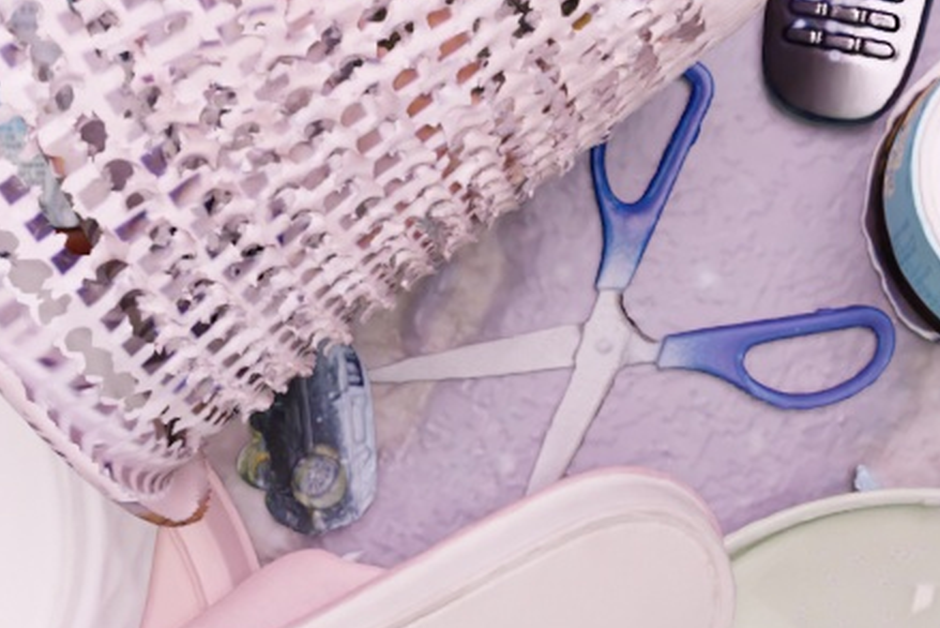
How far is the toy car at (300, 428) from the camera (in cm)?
59.7
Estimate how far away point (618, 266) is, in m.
0.616
